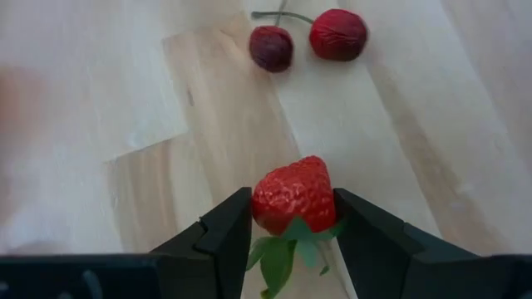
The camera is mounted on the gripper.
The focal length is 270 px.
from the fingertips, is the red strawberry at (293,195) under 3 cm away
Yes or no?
Yes
